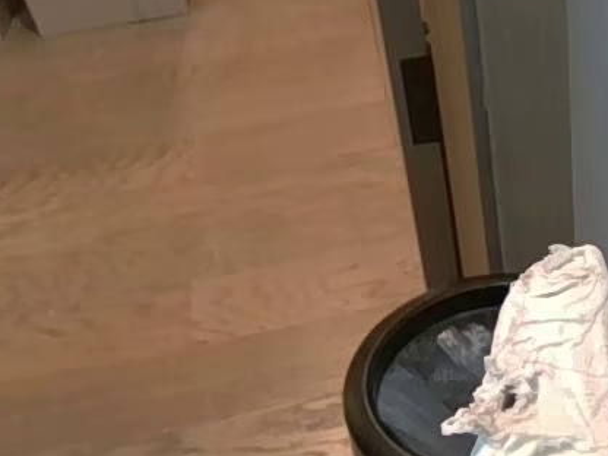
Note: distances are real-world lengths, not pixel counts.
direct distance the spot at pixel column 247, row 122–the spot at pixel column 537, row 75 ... 102 cm
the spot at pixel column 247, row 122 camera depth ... 166 cm
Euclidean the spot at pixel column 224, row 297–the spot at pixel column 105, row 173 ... 42 cm
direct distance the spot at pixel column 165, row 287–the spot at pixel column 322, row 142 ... 38 cm
